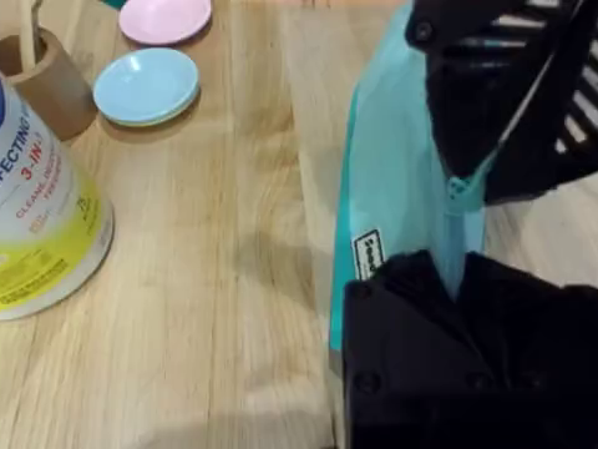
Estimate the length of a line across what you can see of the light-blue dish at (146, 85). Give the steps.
Real size ≈ 7.9 cm
Edge pixels: (92, 92), (198, 83)
Apparent size = √((198 - 92)² + (92 - 83)²) = 106 px
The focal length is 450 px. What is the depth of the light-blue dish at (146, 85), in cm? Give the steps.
Distance = focal length · real size / apparent size = 450 · 7.9 / 106 = 33.5 cm
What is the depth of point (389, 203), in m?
0.207
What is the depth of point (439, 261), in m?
0.175
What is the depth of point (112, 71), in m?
0.354
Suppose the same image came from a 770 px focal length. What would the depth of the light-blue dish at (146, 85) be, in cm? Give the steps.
Distance = focal length · real size / apparent size = 770 · 7.9 / 106 = 57.4 cm
